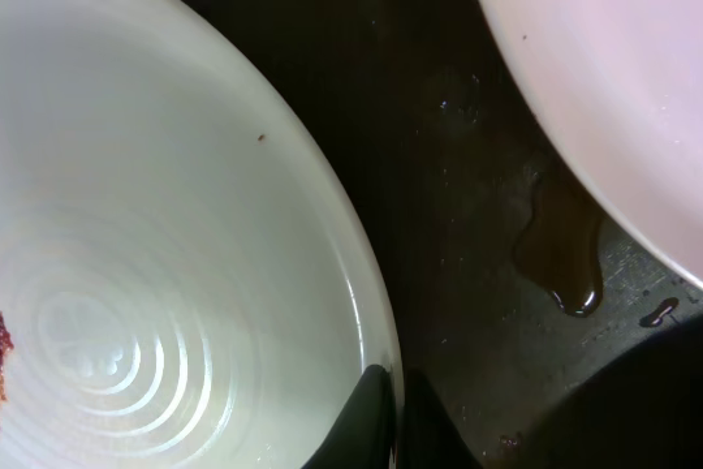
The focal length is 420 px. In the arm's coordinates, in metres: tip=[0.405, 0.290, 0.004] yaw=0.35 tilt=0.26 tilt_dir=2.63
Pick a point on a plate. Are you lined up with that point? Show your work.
Plate: at (182, 284)
Spot straight below the gripper: (400, 365)
Gap right in the picture ≈ -0.058 m
Gap up in the picture ≈ 0.016 m
Picture right, in the arm's axes = (cos(yaw), sin(yaw)) = (cos(0.35), sin(0.35)) = (0.939, 0.343)
Picture up, in the arm's axes = (-sin(yaw), cos(yaw)) = (-0.343, 0.939)
Move = gap right × picture right + gap up × picture up = -0.058 × (0.939, 0.343) + 0.016 × (-0.343, 0.939) = (-0.060, -0.005) m
New position = tip + move = (0.405, 0.290) + (-0.060, -0.005) = (0.345, 0.285) m
Distance to move = √((-0.060)² + (-0.005)²) = 0.060 m
Lined up (within 0.02 m)? 0.060 ≥ 0.02, so no
